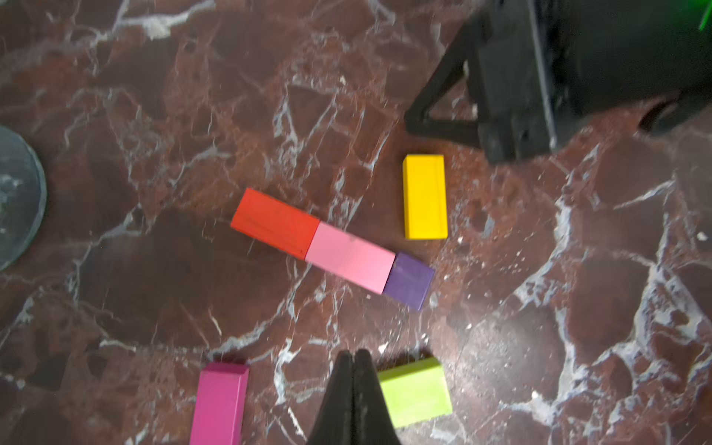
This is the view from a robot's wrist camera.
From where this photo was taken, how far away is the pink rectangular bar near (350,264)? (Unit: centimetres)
18.0 cm
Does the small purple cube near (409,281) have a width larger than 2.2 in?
no
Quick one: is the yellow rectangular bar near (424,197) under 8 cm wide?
yes
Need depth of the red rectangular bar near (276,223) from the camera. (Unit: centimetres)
18.2 cm
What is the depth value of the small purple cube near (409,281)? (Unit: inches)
7.1 in
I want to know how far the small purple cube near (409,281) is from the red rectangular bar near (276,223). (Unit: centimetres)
10.4 cm
